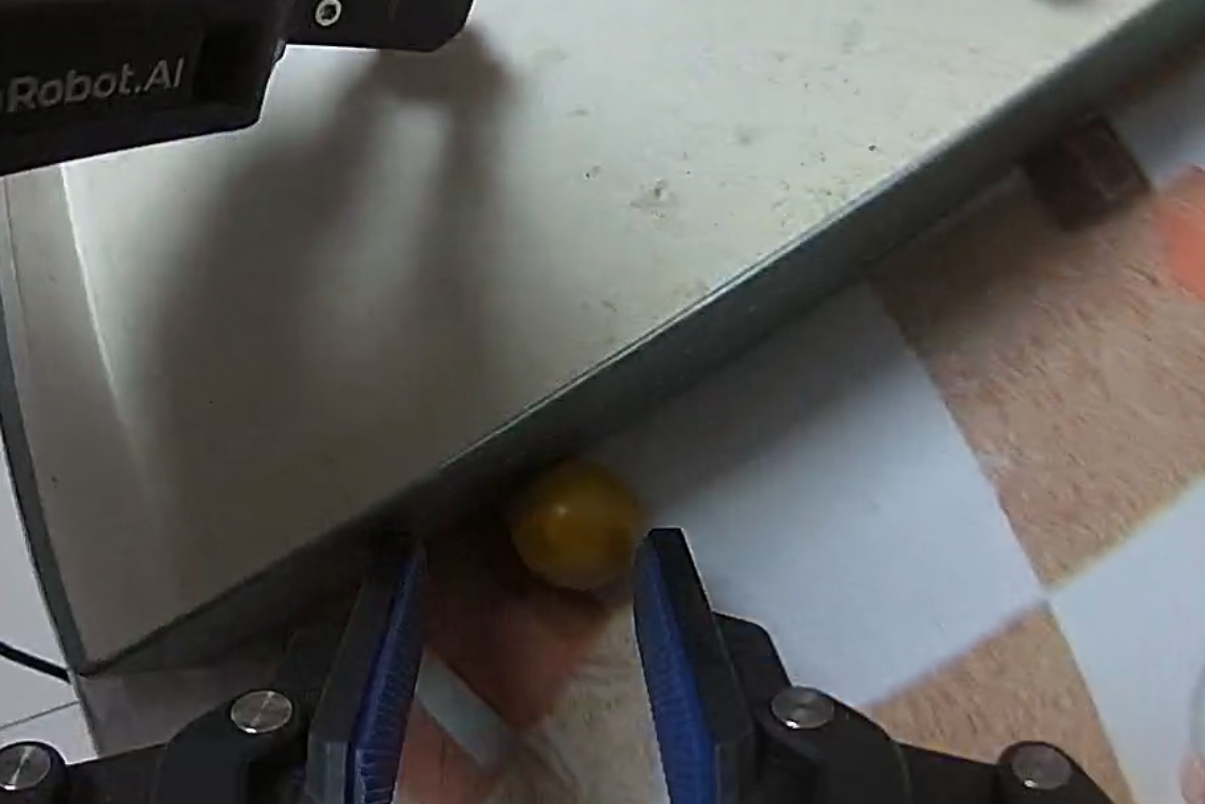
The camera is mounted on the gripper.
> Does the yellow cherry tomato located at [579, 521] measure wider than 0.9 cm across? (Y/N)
Y.
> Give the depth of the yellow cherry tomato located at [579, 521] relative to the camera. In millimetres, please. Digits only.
129
